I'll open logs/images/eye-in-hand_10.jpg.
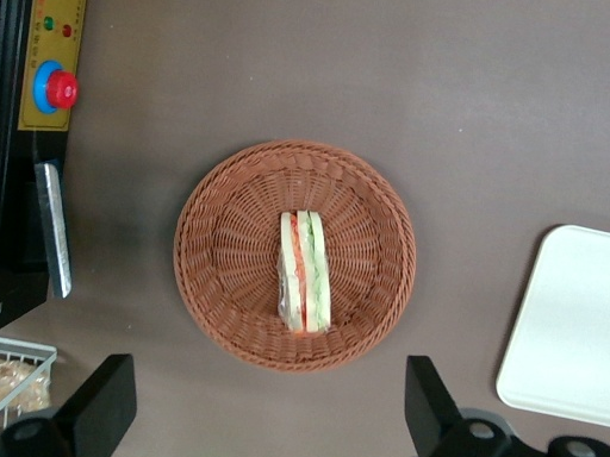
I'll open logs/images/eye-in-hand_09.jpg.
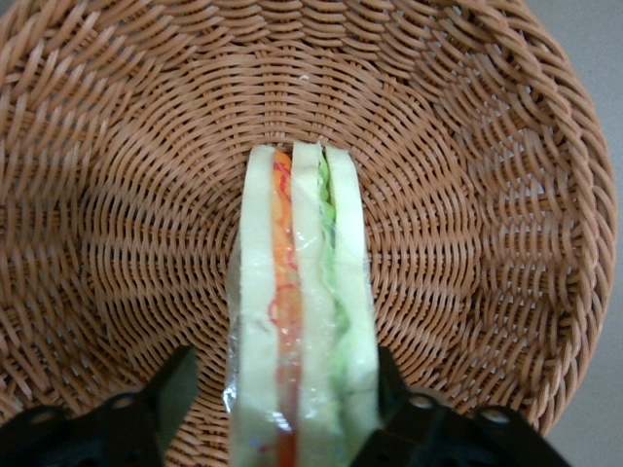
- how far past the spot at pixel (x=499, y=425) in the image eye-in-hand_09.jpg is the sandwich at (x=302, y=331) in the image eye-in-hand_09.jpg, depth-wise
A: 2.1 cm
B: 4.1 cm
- B
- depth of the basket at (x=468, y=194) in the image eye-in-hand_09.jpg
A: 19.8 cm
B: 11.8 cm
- A
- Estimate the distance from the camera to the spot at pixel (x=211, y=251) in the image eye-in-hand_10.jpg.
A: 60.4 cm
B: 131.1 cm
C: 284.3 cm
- A
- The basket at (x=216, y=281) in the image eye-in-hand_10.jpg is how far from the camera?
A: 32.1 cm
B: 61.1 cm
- B
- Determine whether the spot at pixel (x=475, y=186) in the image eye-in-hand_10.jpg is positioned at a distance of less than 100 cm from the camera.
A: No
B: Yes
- B
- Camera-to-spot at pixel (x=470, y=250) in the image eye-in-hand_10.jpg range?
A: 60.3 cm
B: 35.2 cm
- A
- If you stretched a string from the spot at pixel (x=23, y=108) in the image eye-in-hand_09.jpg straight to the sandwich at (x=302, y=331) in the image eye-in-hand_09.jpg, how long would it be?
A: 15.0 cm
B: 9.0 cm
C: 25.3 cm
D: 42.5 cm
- A
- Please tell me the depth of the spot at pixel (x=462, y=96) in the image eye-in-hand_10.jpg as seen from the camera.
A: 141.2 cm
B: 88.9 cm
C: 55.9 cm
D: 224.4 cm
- C
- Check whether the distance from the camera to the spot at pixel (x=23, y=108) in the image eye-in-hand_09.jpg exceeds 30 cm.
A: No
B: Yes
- A
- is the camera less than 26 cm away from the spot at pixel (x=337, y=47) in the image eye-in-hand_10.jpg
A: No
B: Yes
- A
